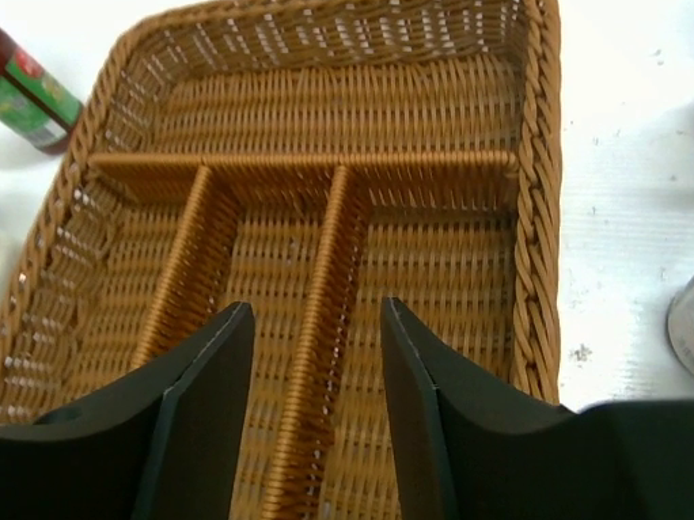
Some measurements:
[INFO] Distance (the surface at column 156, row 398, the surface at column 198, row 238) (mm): 225
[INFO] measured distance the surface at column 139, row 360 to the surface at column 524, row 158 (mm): 207
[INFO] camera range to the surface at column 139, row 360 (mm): 259
